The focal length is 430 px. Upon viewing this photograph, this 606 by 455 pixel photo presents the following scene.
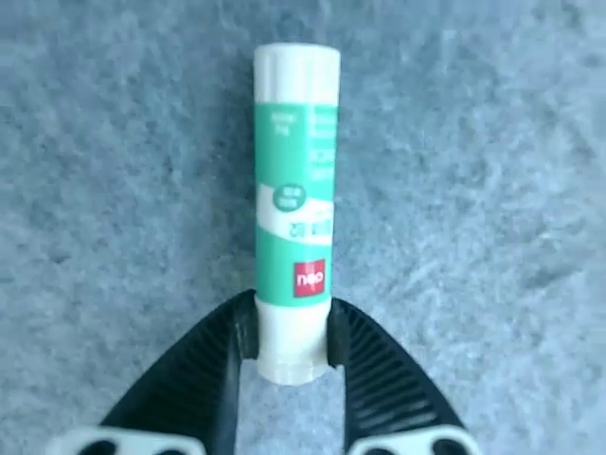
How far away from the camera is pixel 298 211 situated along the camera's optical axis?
0.363 ft

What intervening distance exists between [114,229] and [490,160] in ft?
0.365

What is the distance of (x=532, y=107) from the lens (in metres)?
0.118

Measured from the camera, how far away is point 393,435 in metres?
0.079

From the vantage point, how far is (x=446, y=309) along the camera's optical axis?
0.139 meters

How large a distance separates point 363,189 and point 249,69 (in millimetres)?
45

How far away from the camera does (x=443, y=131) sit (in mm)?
119

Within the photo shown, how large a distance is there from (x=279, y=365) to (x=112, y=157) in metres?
0.074

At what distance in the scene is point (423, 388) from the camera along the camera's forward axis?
0.090 meters

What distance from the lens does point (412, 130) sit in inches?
4.67

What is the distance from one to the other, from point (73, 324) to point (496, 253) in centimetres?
13.6

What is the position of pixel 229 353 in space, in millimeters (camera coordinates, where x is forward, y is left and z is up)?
(101, 21, -30)

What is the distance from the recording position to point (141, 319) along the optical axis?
13.8 centimetres

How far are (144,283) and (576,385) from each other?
15.2 cm

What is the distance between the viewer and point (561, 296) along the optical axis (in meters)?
0.139

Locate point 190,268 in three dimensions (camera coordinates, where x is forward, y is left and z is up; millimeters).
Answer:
(131, 39, -13)

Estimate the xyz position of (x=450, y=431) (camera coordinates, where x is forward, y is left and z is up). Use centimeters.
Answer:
(7.9, -2.5, -3.7)

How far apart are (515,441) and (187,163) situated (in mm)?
154
